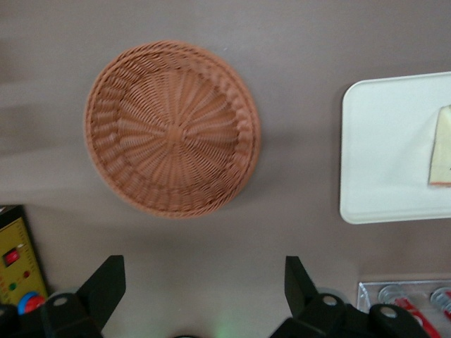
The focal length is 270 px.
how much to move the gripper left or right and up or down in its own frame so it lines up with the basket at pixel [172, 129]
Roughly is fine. Left 8 cm, then up 7 cm.
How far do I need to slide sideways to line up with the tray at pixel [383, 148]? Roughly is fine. Right 29 cm.
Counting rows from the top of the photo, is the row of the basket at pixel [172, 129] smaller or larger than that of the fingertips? Smaller.
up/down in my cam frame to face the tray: Up.
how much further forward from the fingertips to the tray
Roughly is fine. 33 cm.
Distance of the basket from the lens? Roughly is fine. 49 cm.
